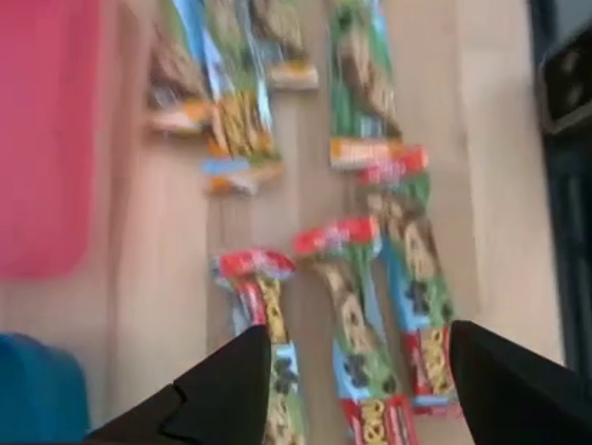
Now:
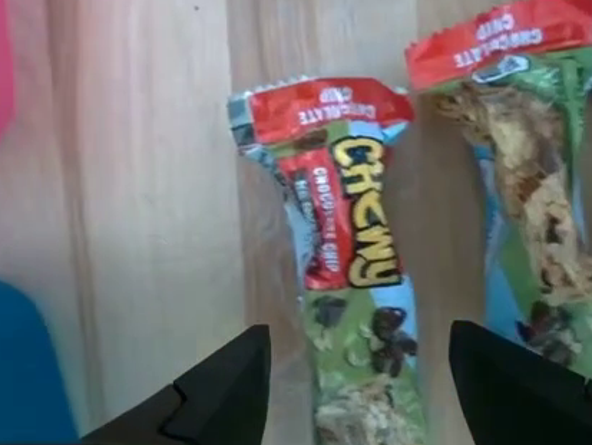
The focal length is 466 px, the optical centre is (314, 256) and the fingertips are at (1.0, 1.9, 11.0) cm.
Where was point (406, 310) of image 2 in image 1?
[291, 358]
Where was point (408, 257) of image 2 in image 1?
[294, 336]
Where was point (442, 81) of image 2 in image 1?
[308, 252]
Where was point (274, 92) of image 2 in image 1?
[231, 254]
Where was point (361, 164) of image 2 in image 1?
[270, 289]
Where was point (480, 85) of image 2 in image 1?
[323, 256]
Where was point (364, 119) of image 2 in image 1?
[272, 269]
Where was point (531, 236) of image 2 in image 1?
[345, 322]
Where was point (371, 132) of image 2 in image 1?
[275, 275]
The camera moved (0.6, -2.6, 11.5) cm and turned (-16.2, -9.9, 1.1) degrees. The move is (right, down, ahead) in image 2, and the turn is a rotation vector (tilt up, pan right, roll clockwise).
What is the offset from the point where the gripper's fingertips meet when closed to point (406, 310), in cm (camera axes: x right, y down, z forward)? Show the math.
Same point in image 1: (291, 358)
Lens distortion: small
Corrected for the turn = (291, 358) rotated by (16.2, 9.9, -1.1) degrees = (373, 224)
Parallax in y = 224 − 310 = -86 px
Pixels from centre = 224 − 256 = -32 px
Depth = (focal length × move down − pixels from centre × move ahead) ÷ parallax = (466 × (-2.6) − (-32) × 11.5) ÷ (-86) = (-1211.6 − (-368)) ÷ (-86) = -843.6 ÷ (-86) = 9.8 cm
Right of the camera = (x − centre x) × depth ÷ focal length = (406 − 314) × 9.8 ÷ 466 = 1.9 cm
Down from the camera = (y − centre y) × depth ÷ focal length = (310 − 256) × 9.8 ÷ 466 = 1.1 cm
From the fingertips = (right, down, depth) − fingertips = (1.9, 1.1, 9.8) − (1.0, 1.9, 11.0) = (0.9, -0.8, -1.2) cm
Between the fingers? maybe
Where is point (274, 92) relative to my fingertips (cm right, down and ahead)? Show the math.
Same point in image 1: (231, 254)
Lens distortion: small
Corrected for the turn = (231, 254) rotated by (16.2, 9.9, -1.1) degrees = (310, 120)
Parallax in x = 310 − 274 = 36 px
Pixels from centre = 310 − 314 = -4 px
Depth = (focal length × move right − pixels from centre × move ahead) ÷ parallax = (466 × 0.6 − (-4) × 11.5) ÷ 36 = (279.6 − (-46)) ÷ 36 = 325.6 ÷ 36 = 9.0 cm
Right of the camera = (x − centre x) × depth ÷ focal length = (274 − 314) × 9.0 ÷ 466 = -0.8 cm
Down from the camera = (y − centre y) × depth ÷ focal length = (92 − 256) × 9.0 ÷ 466 = -3.2 cm
From the fingertips = (right, down, depth) − fingertips = (-0.8, -3.2, 9.0) − (1.0, 1.9, 11.0) = (-1.8, -5.1, -2.0) cm
Between the fingers? no
